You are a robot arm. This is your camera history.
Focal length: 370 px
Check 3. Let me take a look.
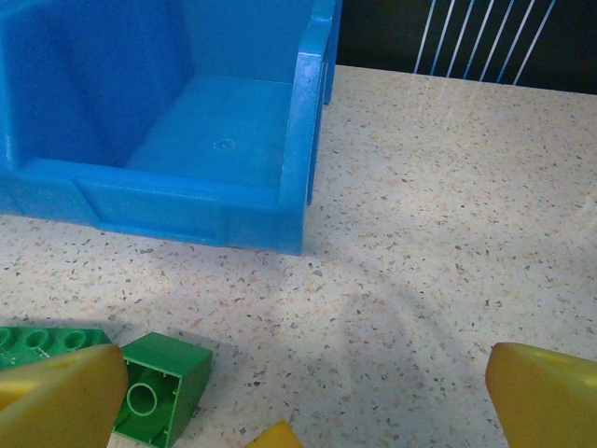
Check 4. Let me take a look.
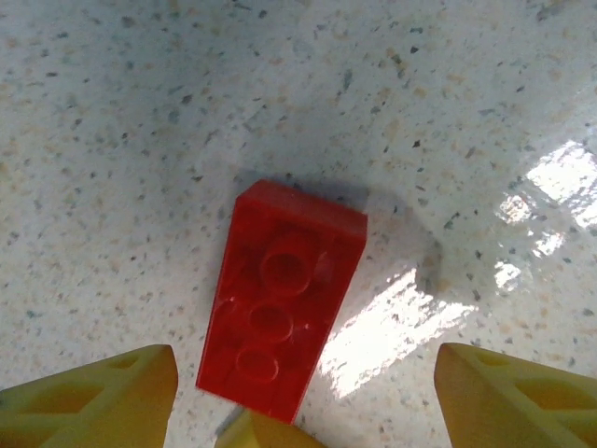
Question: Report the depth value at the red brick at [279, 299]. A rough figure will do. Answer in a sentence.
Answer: The red brick at [279, 299] has a depth from the camera of 0.10 metres.

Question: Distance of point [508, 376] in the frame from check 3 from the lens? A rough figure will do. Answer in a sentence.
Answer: Point [508, 376] in the frame from check 3 lies at roughly 0.09 metres from the camera.

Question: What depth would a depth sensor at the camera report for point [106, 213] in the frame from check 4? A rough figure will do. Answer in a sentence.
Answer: The camera sees point [106, 213] in the frame from check 4 at a depth of 0.12 metres.

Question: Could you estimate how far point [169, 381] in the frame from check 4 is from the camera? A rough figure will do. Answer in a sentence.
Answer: The camera sees point [169, 381] in the frame from check 4 at a depth of 0.09 metres.

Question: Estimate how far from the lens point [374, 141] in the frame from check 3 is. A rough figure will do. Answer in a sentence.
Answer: The camera sees point [374, 141] in the frame from check 3 at a depth of 0.30 metres.

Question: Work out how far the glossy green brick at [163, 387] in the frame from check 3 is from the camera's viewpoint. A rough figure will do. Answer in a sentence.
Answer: Along the camera's viewing axis, the glossy green brick at [163, 387] in the frame from check 3 is 0.14 metres out.

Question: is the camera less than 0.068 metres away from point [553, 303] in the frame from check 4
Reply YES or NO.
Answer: NO

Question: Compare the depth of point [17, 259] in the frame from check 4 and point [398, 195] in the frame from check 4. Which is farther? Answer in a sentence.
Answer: When point [17, 259] in the frame from check 4 and point [398, 195] in the frame from check 4 are compared by camera distance, the farther is point [17, 259] in the frame from check 4.

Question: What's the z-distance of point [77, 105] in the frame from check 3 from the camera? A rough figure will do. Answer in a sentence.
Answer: Point [77, 105] in the frame from check 3 has a depth from the camera of 0.21 metres.

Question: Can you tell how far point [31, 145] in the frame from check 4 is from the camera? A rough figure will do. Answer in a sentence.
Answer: Point [31, 145] in the frame from check 4 sits 0.12 metres from the camera.

